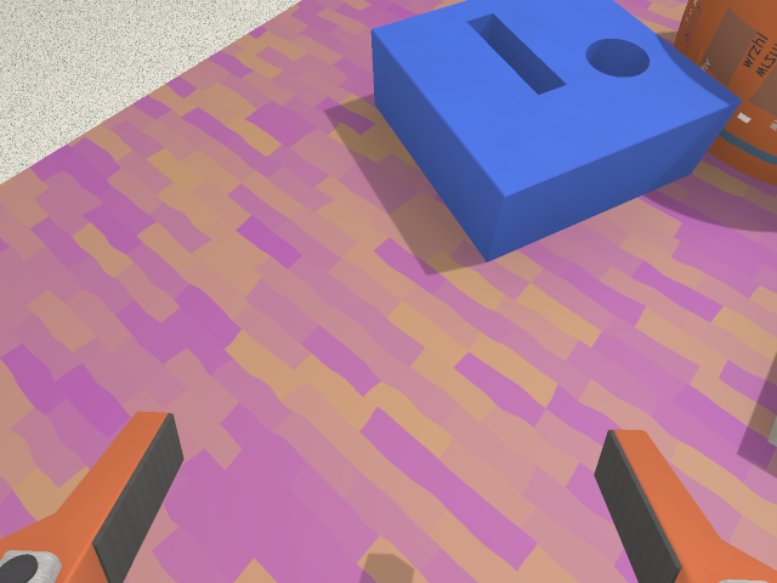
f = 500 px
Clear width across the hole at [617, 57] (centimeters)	2.5
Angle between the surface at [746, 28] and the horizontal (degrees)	89
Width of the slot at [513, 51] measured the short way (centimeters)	1.3
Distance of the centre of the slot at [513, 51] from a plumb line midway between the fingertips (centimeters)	17.4
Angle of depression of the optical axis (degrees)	59
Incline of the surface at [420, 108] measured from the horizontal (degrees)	90
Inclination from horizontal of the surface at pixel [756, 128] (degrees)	81
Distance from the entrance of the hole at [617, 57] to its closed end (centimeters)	1.4
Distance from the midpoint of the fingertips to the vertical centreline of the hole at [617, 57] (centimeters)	18.5
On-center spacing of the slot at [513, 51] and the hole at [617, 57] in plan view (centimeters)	4.1
